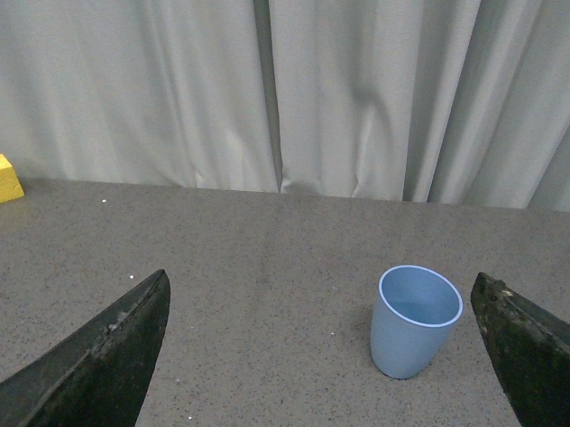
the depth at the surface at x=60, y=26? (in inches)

Maybe 20.4 inches.

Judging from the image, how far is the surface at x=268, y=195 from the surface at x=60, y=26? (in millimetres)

Just about 412 millimetres.

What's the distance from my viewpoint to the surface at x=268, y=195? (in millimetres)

The camera is 689 millimetres from the surface at x=268, y=195.

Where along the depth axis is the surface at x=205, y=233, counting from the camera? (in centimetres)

Estimated at 57.2 centimetres.

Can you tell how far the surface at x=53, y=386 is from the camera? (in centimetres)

The camera is 5.8 centimetres from the surface at x=53, y=386.

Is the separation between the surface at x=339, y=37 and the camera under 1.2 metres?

yes

